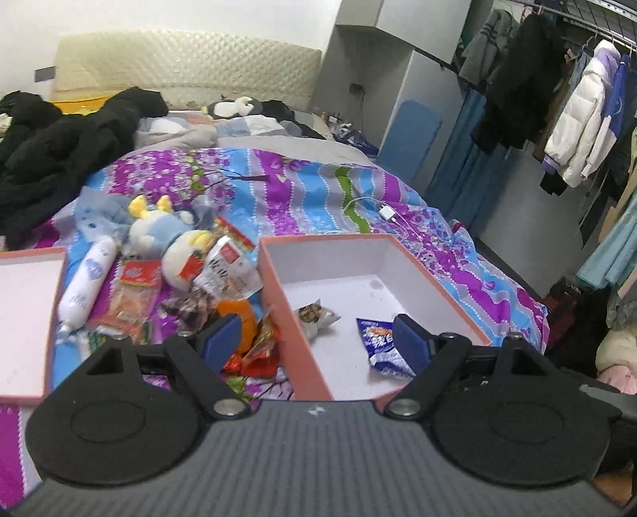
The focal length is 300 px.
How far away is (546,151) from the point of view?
947 millimetres

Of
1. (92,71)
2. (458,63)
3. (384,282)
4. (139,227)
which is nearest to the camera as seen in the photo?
(139,227)

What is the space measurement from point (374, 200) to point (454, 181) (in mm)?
1813

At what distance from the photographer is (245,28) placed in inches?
60.76

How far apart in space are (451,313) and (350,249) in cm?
25.7

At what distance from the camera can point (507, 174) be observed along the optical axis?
6.745 feet

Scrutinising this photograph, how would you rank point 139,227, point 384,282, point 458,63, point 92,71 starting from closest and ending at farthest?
point 139,227
point 384,282
point 92,71
point 458,63

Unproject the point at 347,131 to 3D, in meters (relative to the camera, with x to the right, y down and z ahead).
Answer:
(0.224, -0.900, 2.137)

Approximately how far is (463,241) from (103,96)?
203.0 cm

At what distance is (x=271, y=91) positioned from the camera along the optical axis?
1.835 meters

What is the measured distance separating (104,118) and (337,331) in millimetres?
850

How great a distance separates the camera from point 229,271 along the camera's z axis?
1.656ft

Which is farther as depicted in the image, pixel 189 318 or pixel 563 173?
pixel 563 173

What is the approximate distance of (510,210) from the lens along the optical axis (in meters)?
2.099

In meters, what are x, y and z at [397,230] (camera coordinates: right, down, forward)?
(0.257, -0.062, 0.939)

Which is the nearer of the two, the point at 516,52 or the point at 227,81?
the point at 516,52

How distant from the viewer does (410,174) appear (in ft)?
6.132

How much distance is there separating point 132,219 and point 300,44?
189.3 centimetres

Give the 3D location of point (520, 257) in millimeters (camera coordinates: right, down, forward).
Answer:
(1681, 64, 2052)

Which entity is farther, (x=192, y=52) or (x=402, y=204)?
(x=192, y=52)

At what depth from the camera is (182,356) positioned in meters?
0.080

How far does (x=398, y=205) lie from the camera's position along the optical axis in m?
1.036

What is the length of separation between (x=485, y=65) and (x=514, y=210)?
130.5 cm
